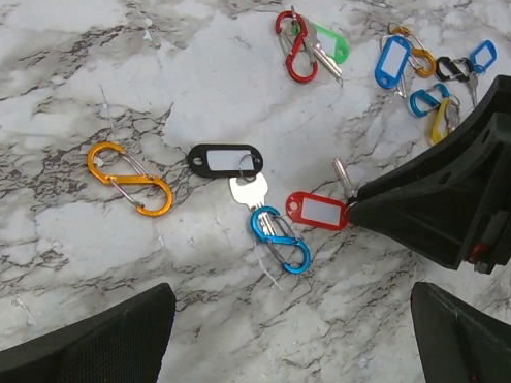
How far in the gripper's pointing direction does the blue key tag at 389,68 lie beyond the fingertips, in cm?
approximately 24.1cm

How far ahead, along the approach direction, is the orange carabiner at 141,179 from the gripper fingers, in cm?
approximately 9.4cm

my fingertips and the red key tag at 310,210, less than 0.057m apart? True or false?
false

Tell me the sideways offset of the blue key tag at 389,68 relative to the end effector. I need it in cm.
right: 7.3cm

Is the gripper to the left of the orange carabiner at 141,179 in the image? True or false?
false

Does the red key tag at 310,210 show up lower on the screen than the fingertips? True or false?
false

